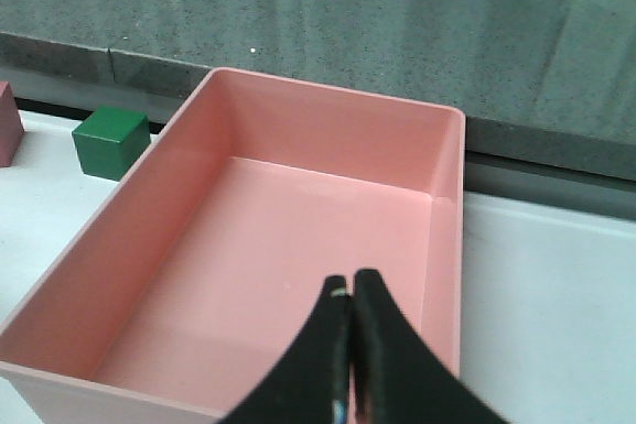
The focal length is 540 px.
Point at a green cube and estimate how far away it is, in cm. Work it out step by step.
Pixel: (111, 139)
Edges: (103, 176), (116, 108)
Apparent size = √((116 − 103)² + (176 − 108)²) = 69 px
Actual size ≈ 6.7 cm
Distance from the camera = focal length × actual size / apparent size = 540 × 6.7 / 69 = 52.4 cm
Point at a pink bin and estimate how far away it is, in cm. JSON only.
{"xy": [278, 184], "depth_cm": 53.8}
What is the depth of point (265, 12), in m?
0.64
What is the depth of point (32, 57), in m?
0.55
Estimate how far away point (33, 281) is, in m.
0.43
